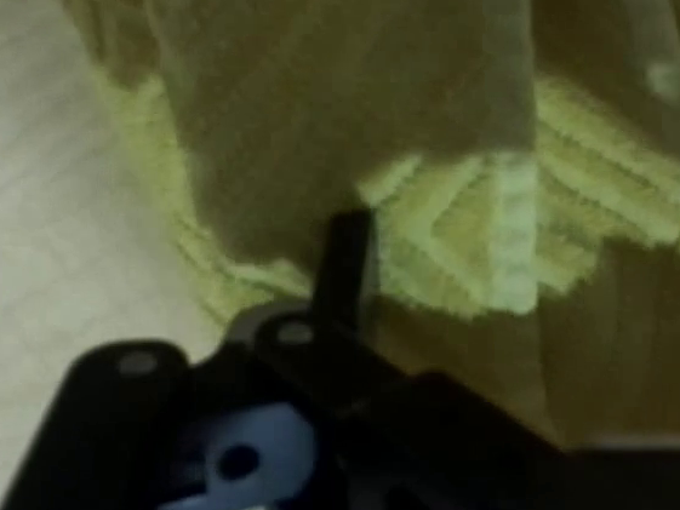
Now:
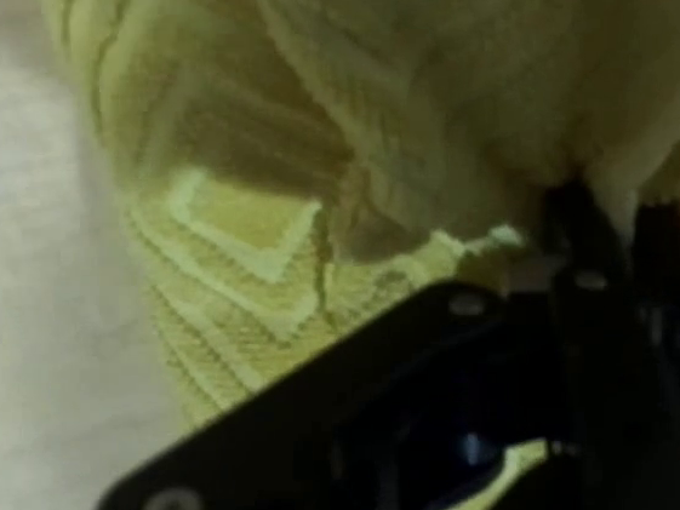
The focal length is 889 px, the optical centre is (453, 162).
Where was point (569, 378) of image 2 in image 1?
on the gripper
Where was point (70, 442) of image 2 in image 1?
out of view
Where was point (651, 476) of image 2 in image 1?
on the gripper
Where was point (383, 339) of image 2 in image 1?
on the gripper
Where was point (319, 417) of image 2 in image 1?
on the gripper
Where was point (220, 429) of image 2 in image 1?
on the gripper
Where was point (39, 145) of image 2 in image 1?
out of view
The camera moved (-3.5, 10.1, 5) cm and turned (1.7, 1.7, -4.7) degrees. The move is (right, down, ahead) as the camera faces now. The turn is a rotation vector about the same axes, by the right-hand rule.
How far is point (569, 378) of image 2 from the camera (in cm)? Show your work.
In image 1: it moves with the camera, so can't triangulate
Estimated depth ≈ 9.8 cm
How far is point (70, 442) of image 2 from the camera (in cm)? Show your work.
In image 1: out of view, so can't triangulate
Estimated depth ≈ 22.6 cm
